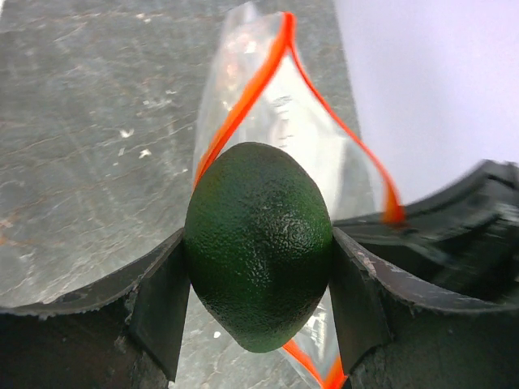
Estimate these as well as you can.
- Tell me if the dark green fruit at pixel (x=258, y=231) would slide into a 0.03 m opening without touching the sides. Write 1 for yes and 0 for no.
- 0
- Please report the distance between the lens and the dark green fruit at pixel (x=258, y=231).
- 10.4 cm
